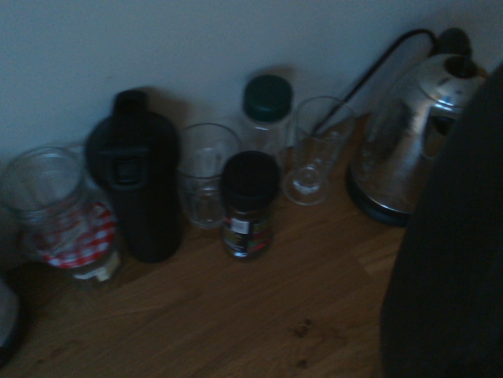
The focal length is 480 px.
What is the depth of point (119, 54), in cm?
48.4
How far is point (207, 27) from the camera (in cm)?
51.0
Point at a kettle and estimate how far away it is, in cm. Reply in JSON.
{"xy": [407, 131], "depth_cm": 56.4}
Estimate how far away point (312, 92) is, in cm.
68.0
